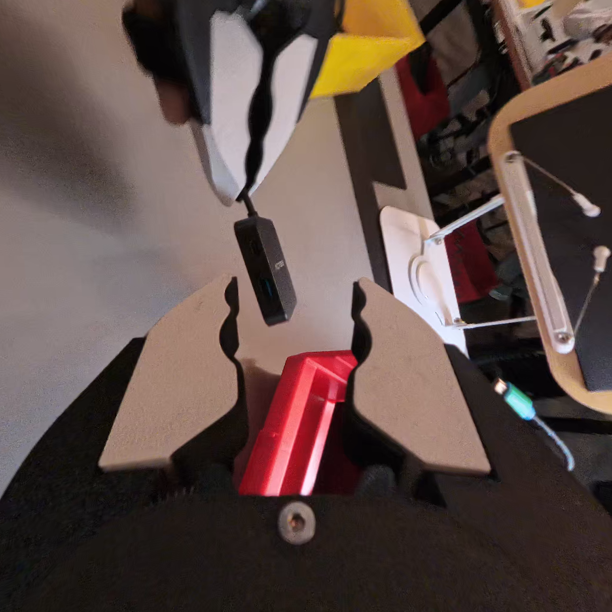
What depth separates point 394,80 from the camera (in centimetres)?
57.9

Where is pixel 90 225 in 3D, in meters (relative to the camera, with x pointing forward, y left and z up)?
(0.223, 0.155, 0.058)

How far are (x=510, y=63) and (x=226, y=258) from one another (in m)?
1.862

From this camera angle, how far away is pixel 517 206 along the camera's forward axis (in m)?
0.335

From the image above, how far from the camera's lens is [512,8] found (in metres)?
1.471

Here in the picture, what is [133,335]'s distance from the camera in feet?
0.737

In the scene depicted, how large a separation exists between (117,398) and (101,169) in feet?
0.767

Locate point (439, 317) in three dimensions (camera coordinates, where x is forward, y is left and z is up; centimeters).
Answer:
(47.9, -19.7, -1.6)

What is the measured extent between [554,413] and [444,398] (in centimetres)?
330.4

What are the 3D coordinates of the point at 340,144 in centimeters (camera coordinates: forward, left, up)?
(43.2, -4.6, 22.1)

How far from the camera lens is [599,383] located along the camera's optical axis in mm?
308

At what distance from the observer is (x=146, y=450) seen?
0.063 meters

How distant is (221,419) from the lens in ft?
0.226

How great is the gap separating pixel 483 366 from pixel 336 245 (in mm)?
2074

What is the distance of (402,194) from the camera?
505 millimetres

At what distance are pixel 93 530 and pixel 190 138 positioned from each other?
1.031 ft

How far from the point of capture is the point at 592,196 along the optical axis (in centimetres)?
31.5
